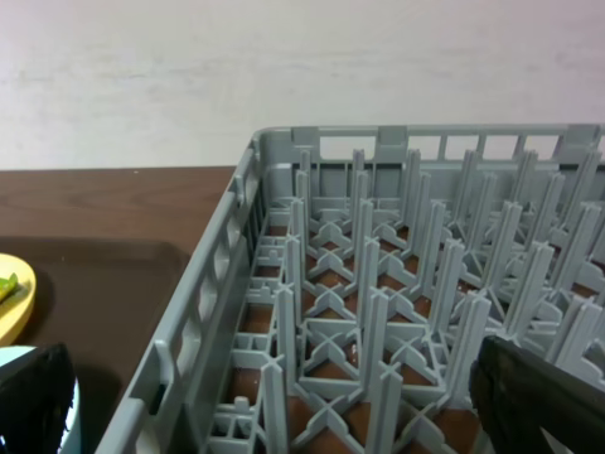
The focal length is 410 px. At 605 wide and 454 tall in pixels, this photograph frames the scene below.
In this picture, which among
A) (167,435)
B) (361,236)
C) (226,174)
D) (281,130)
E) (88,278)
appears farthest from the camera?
(226,174)

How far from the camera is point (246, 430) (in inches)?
9.62

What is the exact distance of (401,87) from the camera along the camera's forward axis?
0.55m

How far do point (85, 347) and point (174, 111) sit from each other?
0.36m

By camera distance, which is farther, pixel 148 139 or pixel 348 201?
pixel 148 139

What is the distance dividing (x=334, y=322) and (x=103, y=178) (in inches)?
17.18

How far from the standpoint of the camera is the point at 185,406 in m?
0.21

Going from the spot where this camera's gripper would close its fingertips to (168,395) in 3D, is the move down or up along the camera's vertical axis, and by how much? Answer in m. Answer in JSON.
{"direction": "down", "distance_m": 0.046}

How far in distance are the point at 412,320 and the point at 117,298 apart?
25.4 cm

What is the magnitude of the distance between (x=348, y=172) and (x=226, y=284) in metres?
0.23

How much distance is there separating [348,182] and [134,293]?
0.836 feet

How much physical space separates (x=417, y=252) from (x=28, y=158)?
0.59 meters

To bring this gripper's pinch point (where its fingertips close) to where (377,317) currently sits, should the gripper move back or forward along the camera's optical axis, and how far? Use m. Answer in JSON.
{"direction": "forward", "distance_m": 0.139}

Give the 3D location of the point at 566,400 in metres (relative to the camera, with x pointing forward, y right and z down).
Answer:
(0.071, 0.043, 0.029)

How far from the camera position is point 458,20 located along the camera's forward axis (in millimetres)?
514

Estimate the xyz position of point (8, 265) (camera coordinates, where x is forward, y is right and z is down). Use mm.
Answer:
(368, -283, 37)

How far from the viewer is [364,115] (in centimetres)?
56.8

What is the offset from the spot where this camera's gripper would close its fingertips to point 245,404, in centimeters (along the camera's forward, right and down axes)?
(15.3, -2.7, 7.4)

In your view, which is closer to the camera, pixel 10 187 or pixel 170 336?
pixel 170 336

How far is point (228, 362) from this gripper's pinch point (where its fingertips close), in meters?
0.20

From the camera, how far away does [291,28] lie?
51.2cm

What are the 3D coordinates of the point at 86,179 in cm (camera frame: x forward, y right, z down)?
(58.0, -32.1, -7.0)

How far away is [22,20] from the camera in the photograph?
50.6cm

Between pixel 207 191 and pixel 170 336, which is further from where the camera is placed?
pixel 207 191

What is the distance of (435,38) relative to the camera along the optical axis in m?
0.52

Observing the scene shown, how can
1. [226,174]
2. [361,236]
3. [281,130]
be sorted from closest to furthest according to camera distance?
[361,236]
[281,130]
[226,174]

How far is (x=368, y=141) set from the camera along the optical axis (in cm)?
48.4
